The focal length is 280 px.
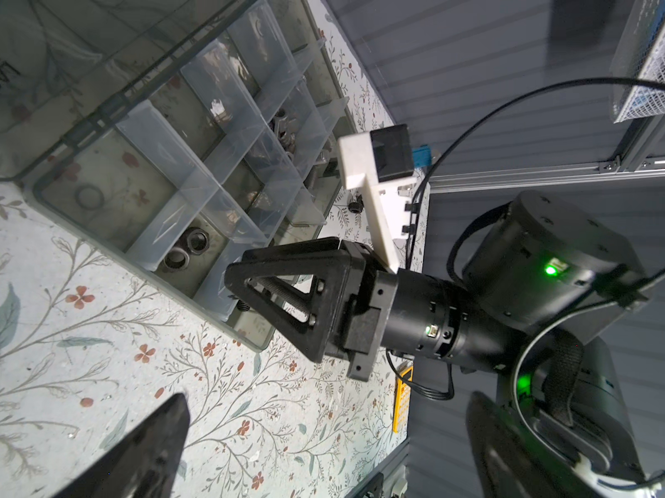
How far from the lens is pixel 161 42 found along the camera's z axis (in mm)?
220

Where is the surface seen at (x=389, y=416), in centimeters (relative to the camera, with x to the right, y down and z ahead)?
(13.7, 37.8, 67.7)

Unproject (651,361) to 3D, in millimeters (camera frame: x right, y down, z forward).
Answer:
(661, 217, 592)

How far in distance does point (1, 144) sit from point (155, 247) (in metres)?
0.092

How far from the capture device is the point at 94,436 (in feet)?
0.640

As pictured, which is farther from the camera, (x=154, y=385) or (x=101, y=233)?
(x=154, y=385)

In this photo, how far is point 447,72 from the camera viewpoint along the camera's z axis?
1.733ft

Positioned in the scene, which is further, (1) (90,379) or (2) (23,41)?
(1) (90,379)

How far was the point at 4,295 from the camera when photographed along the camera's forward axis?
0.157 metres

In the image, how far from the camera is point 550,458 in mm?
68

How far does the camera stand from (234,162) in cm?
22.0

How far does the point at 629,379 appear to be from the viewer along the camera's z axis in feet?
1.975

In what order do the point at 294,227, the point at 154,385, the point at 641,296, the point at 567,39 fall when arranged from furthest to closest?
1. the point at 567,39
2. the point at 294,227
3. the point at 154,385
4. the point at 641,296

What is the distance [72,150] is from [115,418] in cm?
17.9

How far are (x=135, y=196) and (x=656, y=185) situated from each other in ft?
3.297

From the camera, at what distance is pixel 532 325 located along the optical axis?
0.575 feet

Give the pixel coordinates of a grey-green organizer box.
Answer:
[57,202]

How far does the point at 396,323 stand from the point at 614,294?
0.117 metres
